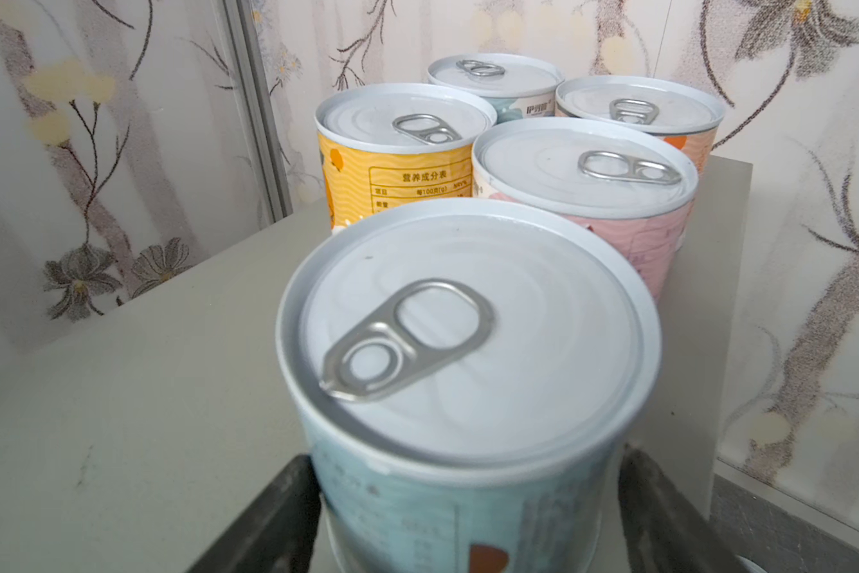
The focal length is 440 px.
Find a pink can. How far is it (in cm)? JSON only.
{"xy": [582, 183], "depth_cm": 13.8}
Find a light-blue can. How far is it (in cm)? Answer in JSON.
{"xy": [461, 398], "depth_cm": 7.2}
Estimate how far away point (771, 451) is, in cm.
49.3
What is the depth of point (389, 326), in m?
0.083
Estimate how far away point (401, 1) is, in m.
0.528
